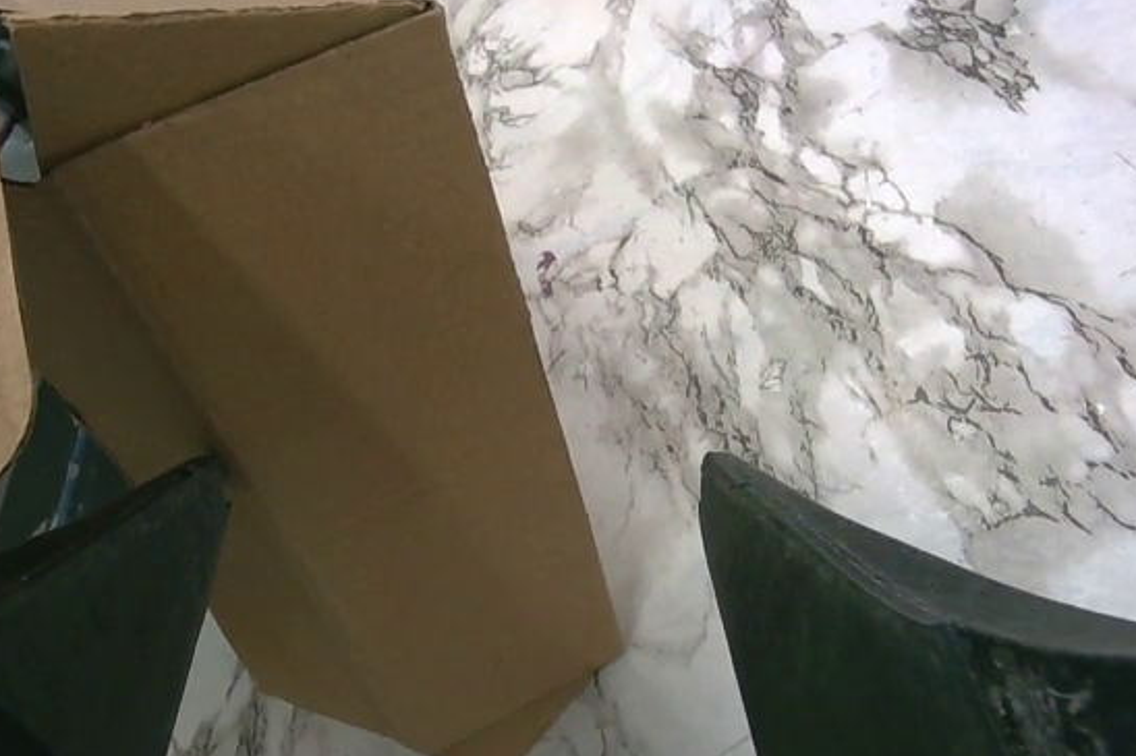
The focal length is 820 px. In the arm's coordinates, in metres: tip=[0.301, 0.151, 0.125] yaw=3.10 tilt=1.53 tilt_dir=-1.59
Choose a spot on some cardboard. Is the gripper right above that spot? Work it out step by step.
Cardboard: pixel (256, 255)
Where the gripper would land: (674, 651)
Offset right in the picture ~ -0.010 m
Offset up in the picture ~ 0.021 m
Picture right, in the arm's axes = (cos(yaw), sin(yaw)) = (cos(3.10), sin(3.10)) = (-0.999, 0.042)
Picture up, in the arm's axes = (-sin(yaw), cos(yaw)) = (-0.042, -0.999)
Move = offset right * picture right + offset up * picture up = -0.010 * (-0.999, 0.042) + 0.021 * (-0.042, -0.999) = (0.009, -0.021) m
New position = tip + move = (0.301, 0.151) + (0.009, -0.021) = (0.310, 0.130) m
Distance to move = sqrt(0.009**2 + (-0.021)**2) = 0.023 m
Lined up (within 0.02 m)? 0.023 >= 0.02, so no
